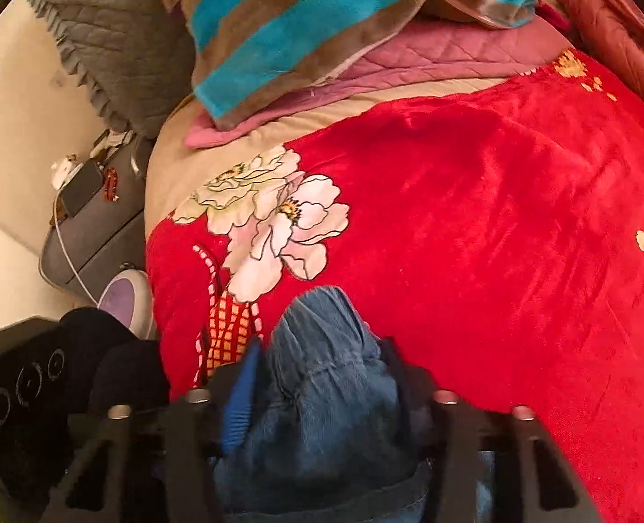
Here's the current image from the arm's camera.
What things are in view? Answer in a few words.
Red floral blanket, striped cloth, pink quilted cloth, grey ruffled pillow, blue denim, white cable, black gripper
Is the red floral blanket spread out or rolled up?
The red floral blanket is spread out over the bed.
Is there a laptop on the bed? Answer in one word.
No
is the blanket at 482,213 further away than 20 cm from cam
No.
